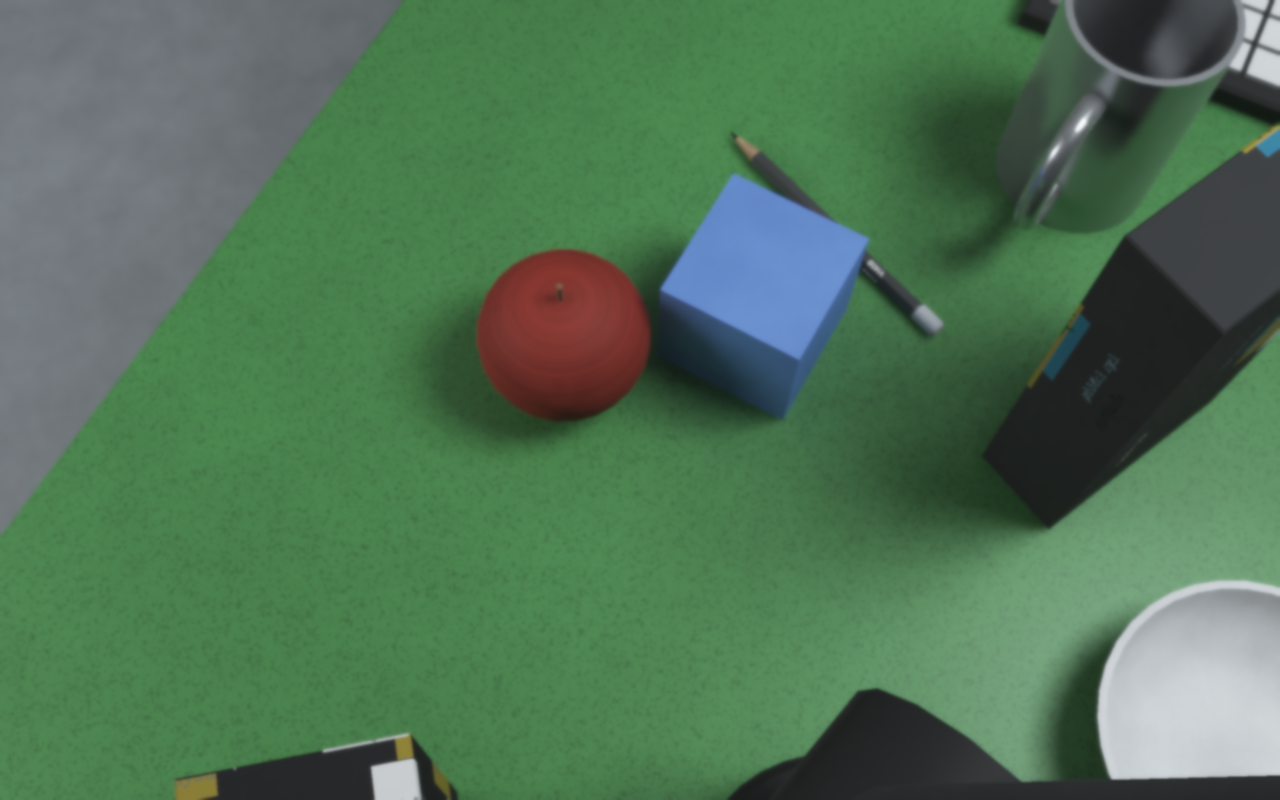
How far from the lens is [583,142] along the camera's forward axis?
64.8 cm

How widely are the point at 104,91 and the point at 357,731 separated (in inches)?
51.26

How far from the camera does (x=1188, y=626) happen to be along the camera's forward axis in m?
0.55

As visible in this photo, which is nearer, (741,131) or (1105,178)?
(1105,178)

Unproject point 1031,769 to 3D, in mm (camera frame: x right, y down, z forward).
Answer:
(150, 141, 539)

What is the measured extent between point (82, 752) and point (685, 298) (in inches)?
11.38

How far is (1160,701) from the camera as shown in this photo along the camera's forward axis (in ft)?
1.79

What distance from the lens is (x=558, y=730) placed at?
21.37 inches

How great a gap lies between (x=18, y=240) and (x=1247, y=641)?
4.575 feet

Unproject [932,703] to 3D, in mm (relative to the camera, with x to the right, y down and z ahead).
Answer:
(114, 118, 548)

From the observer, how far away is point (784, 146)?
0.65m

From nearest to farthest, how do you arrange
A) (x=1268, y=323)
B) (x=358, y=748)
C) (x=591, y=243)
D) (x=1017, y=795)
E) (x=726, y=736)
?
(x=1017, y=795), (x=358, y=748), (x=1268, y=323), (x=726, y=736), (x=591, y=243)

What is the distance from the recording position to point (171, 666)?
0.55m

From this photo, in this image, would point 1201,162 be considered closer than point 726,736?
No

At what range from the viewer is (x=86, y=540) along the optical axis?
22.49 inches

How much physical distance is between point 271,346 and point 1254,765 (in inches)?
16.93

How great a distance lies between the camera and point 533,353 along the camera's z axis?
541mm

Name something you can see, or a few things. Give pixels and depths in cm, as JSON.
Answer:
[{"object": "block", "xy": [758, 295], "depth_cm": 54.9}, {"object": "pencil", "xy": [869, 261], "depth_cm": 61.6}]
